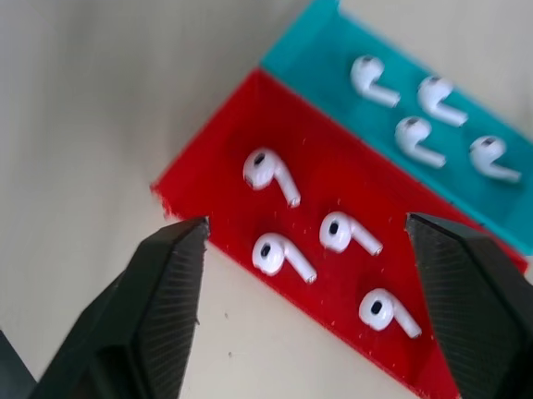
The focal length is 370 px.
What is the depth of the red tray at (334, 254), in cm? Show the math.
True size ≈ 8.0 cm
Endpoints: (297, 305), (397, 170)
Apparent size = √((397 − 297)² + (305 − 170)²) = 168 px
Depth = focal length × true size / apparent size = 370 × 8.0 / 168 = 17.6 cm
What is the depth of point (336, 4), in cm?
20.2
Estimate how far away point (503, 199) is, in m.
0.192
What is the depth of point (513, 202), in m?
0.191
